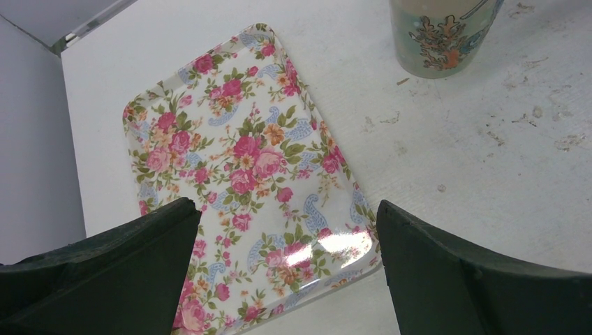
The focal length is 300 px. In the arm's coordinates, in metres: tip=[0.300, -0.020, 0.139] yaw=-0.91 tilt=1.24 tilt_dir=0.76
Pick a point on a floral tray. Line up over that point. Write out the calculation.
Floral tray: pixel (235, 149)
Where the gripper would land: (332, 237)
Error right in the image: about -0.100 m
Error up in the image: about 0.095 m
Image right, in the arm's axes = (cos(yaw), sin(yaw)) = (cos(-0.91), sin(-0.91)) = (0.614, -0.790)
Image up, in the arm's axes = (-sin(yaw), cos(yaw)) = (0.790, 0.614)
Move = error right * image right + error up * image up = -0.100 * (0.614, -0.790) + 0.095 * (0.790, 0.614) = (0.014, 0.137) m
New position = tip + move = (0.300, -0.020) + (0.014, 0.137) = (0.314, 0.117) m
Distance to move = sqrt(0.014^2 + 0.137^2) = 0.138 m
Already lined up (within 0.02 m)? 0.138 >= 0.02, so no
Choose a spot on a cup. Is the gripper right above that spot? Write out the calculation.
Cup: pixel (440, 27)
Where the gripper would land: (332, 237)
Error right in the image: about 0.099 m
Error up in the image: about 0.139 m
Image right, in the arm's axes = (cos(yaw), sin(yaw)) = (cos(-0.91), sin(-0.91)) = (0.614, -0.790)
Image up, in the arm's axes = (-sin(yaw), cos(yaw)) = (0.790, 0.614)
Move = error right * image right + error up * image up = 0.099 * (0.614, -0.790) + 0.139 * (0.790, 0.614) = (0.171, 0.007) m
New position = tip + move = (0.300, -0.020) + (0.171, 0.007) = (0.471, -0.013) m
Distance to move = sqrt(0.171^2 + 0.007^2) = 0.171 m
Lined up (within 0.02 m)? 0.171 >= 0.02, so no
